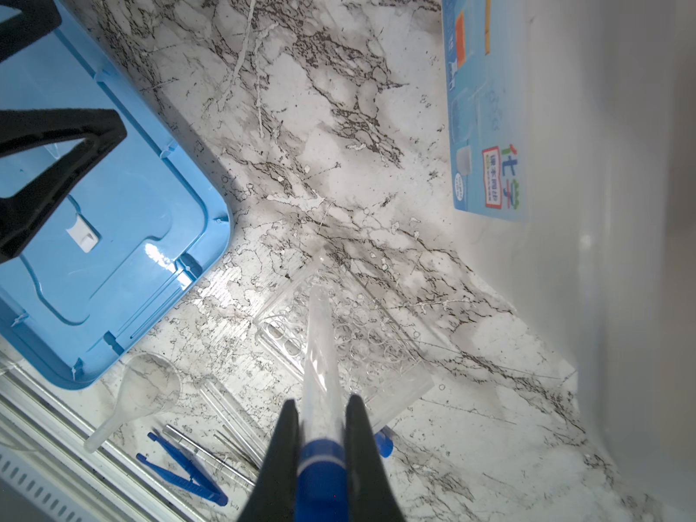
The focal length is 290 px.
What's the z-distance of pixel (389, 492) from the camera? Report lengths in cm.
around 6 cm
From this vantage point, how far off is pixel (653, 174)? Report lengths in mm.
around 75 mm
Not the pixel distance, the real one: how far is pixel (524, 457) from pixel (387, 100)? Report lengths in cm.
around 32 cm
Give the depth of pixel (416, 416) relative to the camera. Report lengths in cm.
around 29 cm
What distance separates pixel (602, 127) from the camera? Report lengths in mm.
around 75 mm
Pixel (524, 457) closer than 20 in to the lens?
yes
